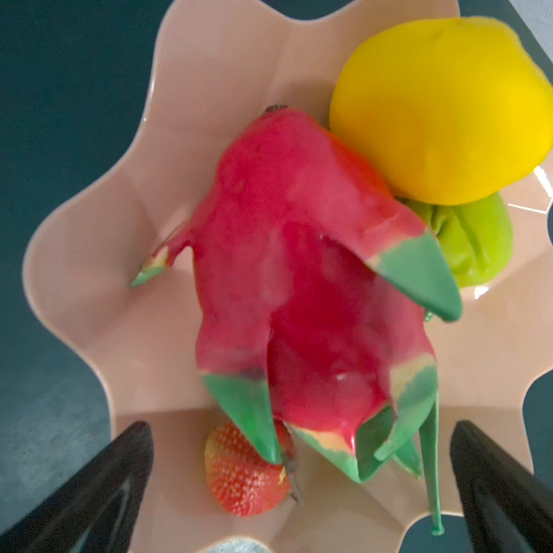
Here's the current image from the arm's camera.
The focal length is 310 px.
> Sliding the pink-red dragon fruit at pixel 308,297 straight sideways in the image until it meets the yellow lemon, which direction would it travel: left or right?
right
> To centre the yellow lemon, which direction would be counterproductive to pan, left or right?
left
> To put the strawberry at pixel 240,473 on the opposite side of the green pear in the camera's view, should it be moved left or right?
right
> Which direction, left or right, would you tug the green pear to get it nearer the middle of the image?
left
> After rotating the image 180 degrees, would the pink-red dragon fruit at pixel 308,297 be shown lower than the yellow lemon?
no
